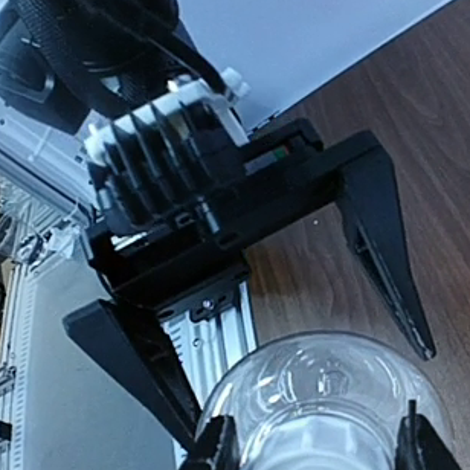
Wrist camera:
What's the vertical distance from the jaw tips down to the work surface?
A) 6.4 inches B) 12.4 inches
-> B
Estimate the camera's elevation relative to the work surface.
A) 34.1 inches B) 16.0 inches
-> B
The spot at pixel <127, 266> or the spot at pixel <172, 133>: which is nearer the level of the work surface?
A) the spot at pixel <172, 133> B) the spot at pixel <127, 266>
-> B
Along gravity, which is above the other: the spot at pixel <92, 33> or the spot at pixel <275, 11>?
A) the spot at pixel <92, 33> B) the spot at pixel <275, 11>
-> A
